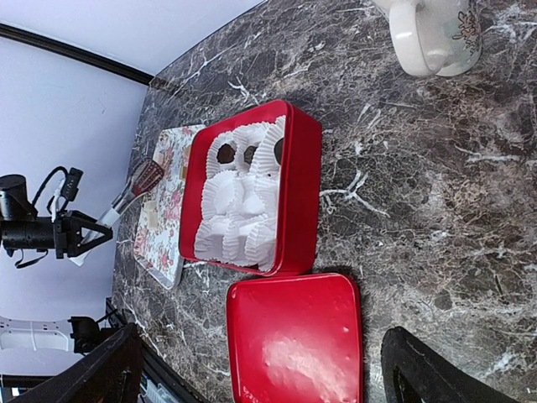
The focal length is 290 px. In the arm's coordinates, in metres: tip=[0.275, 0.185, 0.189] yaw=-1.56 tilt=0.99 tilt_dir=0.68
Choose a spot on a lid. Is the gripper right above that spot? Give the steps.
Lid: at (295, 327)
Going straight down, the gripper lands at: (405, 300)
Error right in the picture ≈ -0.121 m
Error up in the picture ≈ -0.029 m
Picture right, in the arm's axes = (cos(yaw), sin(yaw)) = (cos(-1.56), sin(-1.56)) = (0.011, -1.000)
Picture up, in the arm's axes = (-sin(yaw), cos(yaw)) = (1.000, 0.011)
Move = error right × picture right + error up × picture up = -0.121 × (0.011, -1.000) + (-0.029) × (1.000, 0.011) = (-0.030, 0.121) m
Target = tip + move = (0.275, 0.185) + (-0.030, 0.121) = (0.245, 0.306) m
Length of the move = √((-0.030)² + 0.121²) = 0.125 m
Lined up (within 0.02 m)? 0.125 ≥ 0.02, so no
